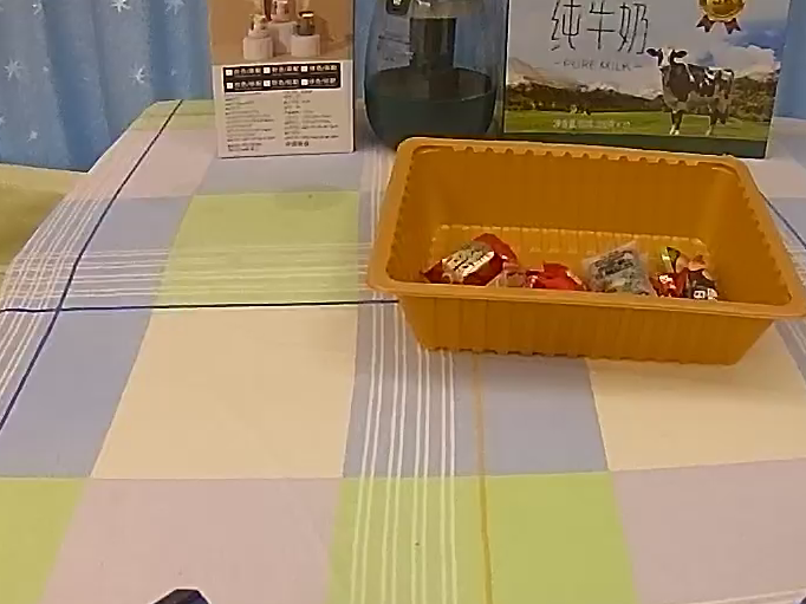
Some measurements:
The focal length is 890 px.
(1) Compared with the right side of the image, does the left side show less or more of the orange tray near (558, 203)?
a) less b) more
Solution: a) less
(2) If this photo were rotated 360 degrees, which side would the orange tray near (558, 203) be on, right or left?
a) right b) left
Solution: a) right
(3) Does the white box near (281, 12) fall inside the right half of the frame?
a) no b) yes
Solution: a) no
